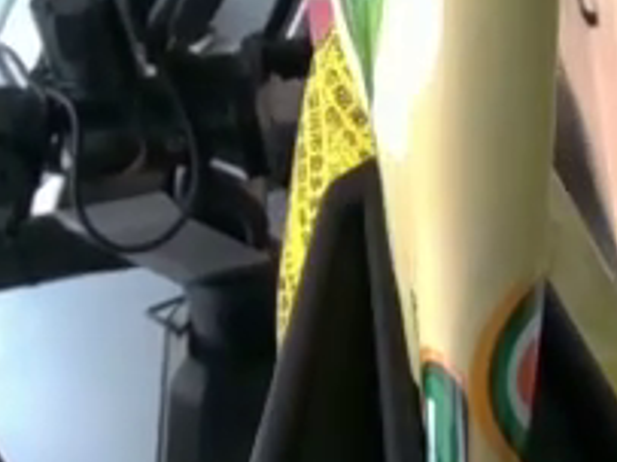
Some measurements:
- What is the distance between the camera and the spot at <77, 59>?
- 628 millimetres
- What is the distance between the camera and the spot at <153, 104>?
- 646 millimetres
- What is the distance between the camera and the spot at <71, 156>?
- 653 millimetres
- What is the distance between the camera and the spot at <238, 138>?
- 664 millimetres
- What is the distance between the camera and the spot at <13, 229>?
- 693 millimetres
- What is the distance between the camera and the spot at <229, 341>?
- 758 millimetres
